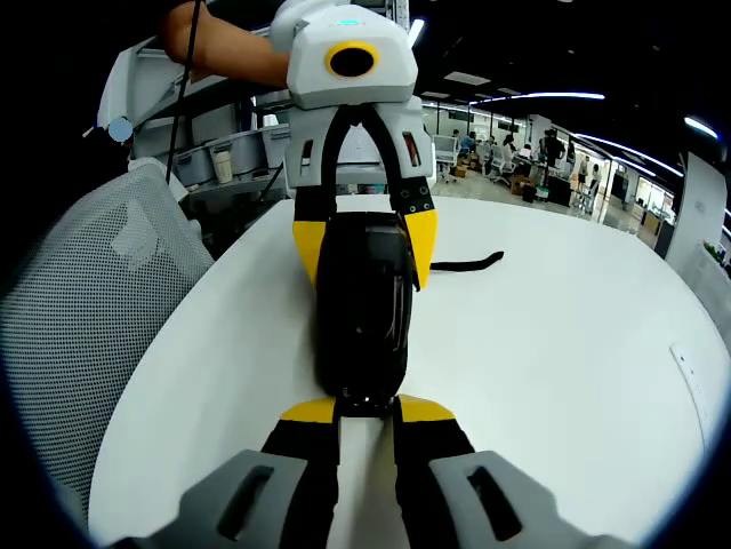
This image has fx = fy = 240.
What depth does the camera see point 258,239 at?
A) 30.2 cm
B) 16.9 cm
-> A
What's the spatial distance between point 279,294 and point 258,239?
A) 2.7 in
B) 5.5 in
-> B
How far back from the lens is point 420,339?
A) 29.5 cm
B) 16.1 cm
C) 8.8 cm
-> B
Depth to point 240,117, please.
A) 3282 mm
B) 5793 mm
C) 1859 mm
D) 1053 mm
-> C
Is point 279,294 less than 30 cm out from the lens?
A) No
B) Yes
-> B
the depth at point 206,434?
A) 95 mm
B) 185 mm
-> A
